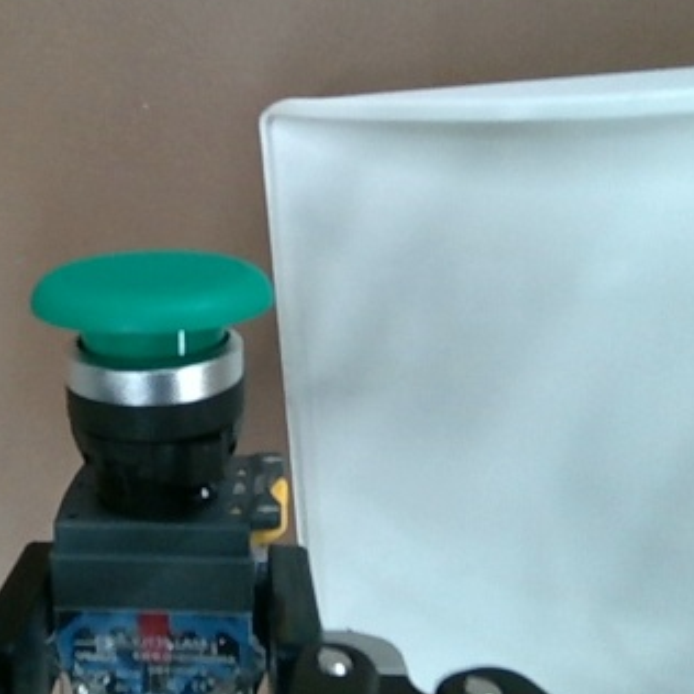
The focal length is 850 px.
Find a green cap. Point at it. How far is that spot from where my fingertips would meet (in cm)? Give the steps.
Where the fingertips would meet: at (169, 596), depth ≈ 16.4 cm
Green cap: at (154, 295), depth ≈ 12.8 cm
Ahead = object depth - fingertip depth = 12.8 - 16.4 = -3.6 cm
Right of the fingertips ≈ 0.0 cm
Down from the fingertips ≈ -5.8 cm
Straight-line distance = sqrt(ahead^2 + right^2 + down^2) = sqrt((-3.6)^2 + 0.0^2 + (-5.8)^2) = 6.8 cm
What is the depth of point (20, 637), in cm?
12.8
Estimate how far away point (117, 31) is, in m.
0.317
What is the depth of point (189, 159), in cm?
33.1
